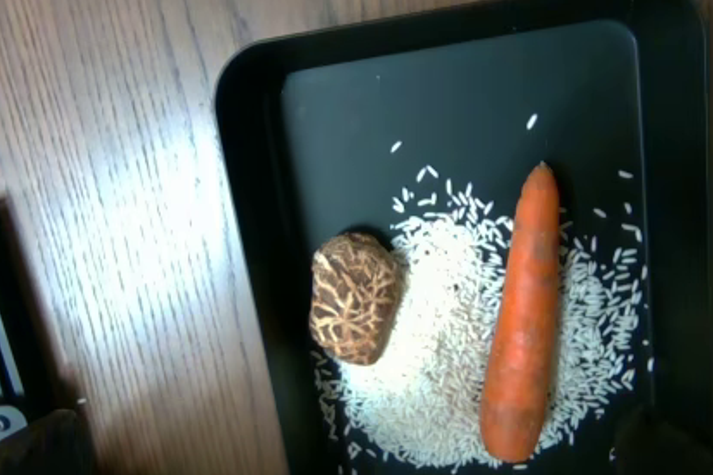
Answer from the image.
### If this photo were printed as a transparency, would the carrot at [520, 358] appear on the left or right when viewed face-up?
right

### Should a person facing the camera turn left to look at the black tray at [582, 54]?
yes

